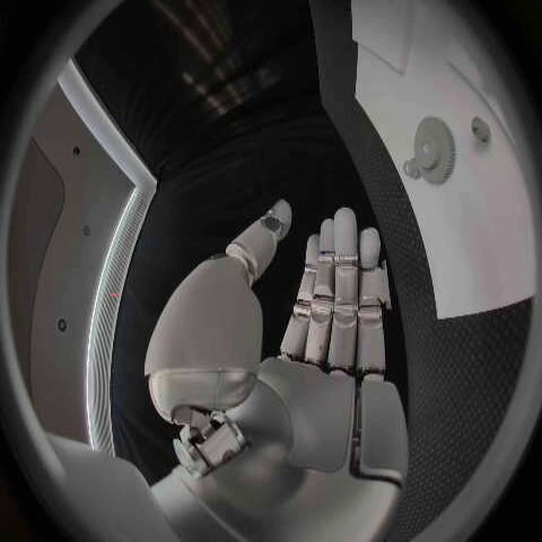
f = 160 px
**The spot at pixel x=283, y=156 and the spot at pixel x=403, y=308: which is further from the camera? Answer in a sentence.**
The spot at pixel x=283, y=156 sits farther back.

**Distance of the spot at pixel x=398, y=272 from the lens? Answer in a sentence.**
The camera is 234 millimetres from the spot at pixel x=398, y=272.

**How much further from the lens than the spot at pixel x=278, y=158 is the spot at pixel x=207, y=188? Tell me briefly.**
by 144 millimetres

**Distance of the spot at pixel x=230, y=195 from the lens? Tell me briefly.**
About 917 millimetres.

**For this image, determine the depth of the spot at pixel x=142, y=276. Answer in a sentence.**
It's about 1044 millimetres away.

